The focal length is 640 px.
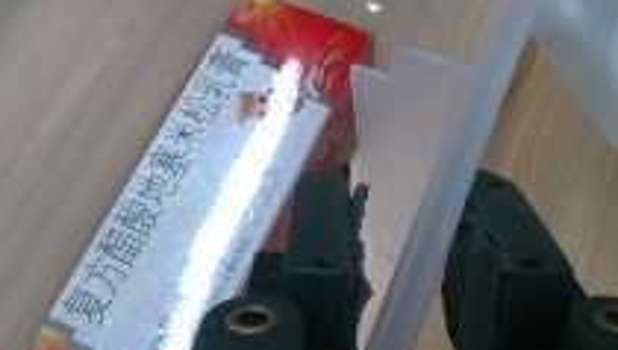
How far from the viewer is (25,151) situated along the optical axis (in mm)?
205

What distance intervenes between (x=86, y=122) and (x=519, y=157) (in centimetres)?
13.6

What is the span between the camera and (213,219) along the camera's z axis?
0.531 ft

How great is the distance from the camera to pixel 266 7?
0.610 ft

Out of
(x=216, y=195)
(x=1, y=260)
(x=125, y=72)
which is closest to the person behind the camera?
(x=216, y=195)

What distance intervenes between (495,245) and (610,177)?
12.3 centimetres

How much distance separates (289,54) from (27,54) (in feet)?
0.321

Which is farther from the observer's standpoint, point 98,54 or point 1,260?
point 98,54

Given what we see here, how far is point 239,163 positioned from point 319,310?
9.1 cm

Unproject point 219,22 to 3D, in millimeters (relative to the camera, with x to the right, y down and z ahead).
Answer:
(-30, -52, 219)

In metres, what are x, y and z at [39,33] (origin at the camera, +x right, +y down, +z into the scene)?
(-0.092, -0.048, 0.222)

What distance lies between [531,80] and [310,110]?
0.077 metres

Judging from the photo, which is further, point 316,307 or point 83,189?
point 83,189

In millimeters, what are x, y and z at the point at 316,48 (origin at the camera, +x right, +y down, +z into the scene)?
(2, -35, 180)

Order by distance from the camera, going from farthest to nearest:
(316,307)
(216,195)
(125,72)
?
(125,72) → (216,195) → (316,307)

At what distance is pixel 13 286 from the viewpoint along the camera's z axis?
0.188 m

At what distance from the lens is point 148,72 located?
21.3 centimetres

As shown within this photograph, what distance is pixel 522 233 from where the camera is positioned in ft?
0.277

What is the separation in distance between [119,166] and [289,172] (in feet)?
0.210

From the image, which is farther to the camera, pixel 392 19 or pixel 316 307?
pixel 392 19

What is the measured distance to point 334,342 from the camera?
81mm

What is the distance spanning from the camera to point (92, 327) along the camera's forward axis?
155 millimetres

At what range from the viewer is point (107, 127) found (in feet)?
0.676
